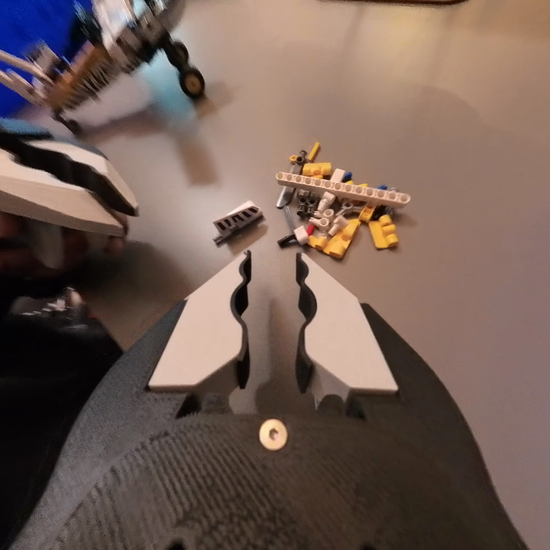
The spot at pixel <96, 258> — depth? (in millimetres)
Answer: 213 millimetres.
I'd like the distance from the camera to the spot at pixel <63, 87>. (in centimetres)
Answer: 26.8 centimetres.
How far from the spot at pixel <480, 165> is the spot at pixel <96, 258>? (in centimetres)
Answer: 33.8 centimetres.
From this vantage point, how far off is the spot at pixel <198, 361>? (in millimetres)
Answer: 70 millimetres.
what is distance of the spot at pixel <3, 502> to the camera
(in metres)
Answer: 0.133 metres.
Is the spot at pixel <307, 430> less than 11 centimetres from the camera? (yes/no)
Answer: Yes.
